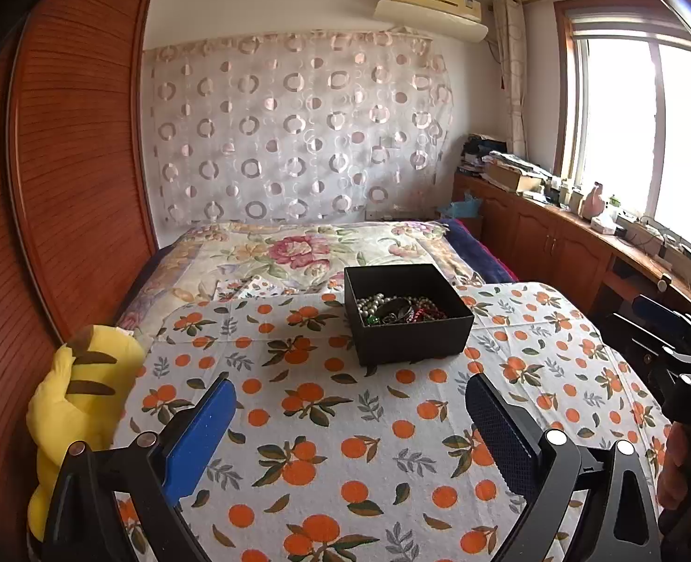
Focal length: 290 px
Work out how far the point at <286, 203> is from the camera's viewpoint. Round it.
About 208 cm.

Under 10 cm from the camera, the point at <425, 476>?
No

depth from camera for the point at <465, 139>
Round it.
Maybe 202 cm.

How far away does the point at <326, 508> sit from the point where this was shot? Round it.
17 cm from the camera.

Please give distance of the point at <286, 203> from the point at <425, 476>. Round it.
approx 210 cm

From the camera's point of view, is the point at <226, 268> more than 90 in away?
No

